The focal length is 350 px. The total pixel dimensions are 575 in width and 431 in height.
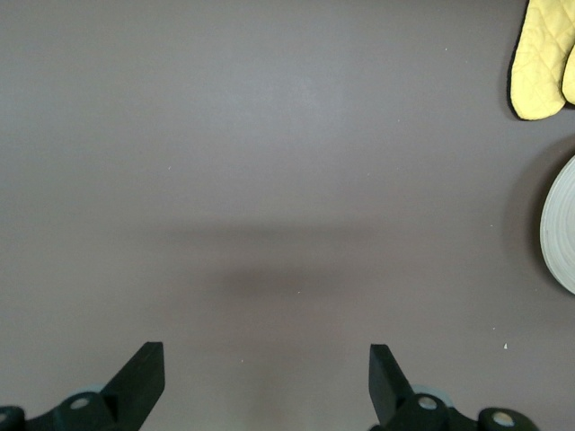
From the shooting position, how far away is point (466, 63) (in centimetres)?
54.1

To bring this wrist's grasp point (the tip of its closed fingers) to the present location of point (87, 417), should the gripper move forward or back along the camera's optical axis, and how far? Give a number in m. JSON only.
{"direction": "back", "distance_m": 0.067}

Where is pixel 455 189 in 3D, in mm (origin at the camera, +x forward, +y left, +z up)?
(577, -276, 49)

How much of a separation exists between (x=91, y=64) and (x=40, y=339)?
1.541ft

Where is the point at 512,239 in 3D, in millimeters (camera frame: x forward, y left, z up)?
(596, -384, -34)

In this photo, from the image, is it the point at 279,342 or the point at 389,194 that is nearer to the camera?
the point at 389,194

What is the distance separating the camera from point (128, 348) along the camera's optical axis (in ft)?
1.990

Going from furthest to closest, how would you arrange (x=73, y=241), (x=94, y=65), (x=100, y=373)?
(x=100, y=373), (x=73, y=241), (x=94, y=65)

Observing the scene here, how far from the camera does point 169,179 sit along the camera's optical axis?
1.824 ft

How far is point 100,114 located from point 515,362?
0.837 meters

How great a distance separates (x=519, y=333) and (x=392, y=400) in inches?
25.91

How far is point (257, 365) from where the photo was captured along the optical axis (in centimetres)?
62.0

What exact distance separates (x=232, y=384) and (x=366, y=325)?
26.4 cm

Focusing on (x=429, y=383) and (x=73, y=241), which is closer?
(x=73, y=241)

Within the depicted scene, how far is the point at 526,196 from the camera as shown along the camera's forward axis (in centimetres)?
58.3

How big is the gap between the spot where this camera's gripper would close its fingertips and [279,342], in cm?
47.5

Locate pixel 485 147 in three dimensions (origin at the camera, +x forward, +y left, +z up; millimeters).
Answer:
(566, -320, 118)

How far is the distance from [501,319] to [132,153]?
69.6 cm

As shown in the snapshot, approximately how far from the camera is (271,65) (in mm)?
531

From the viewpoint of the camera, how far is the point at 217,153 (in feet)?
1.807

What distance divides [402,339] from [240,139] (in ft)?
1.472

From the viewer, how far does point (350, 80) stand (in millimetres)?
540

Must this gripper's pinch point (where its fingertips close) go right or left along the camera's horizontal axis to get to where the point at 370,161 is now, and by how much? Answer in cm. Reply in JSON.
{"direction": "right", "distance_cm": 14.0}

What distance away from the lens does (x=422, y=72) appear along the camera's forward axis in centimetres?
54.1

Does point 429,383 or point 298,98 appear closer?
point 298,98

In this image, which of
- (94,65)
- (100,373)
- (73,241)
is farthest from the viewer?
(100,373)

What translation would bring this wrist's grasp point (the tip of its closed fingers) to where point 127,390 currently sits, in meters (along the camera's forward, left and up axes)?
(-0.048, 0.045, 0.005)
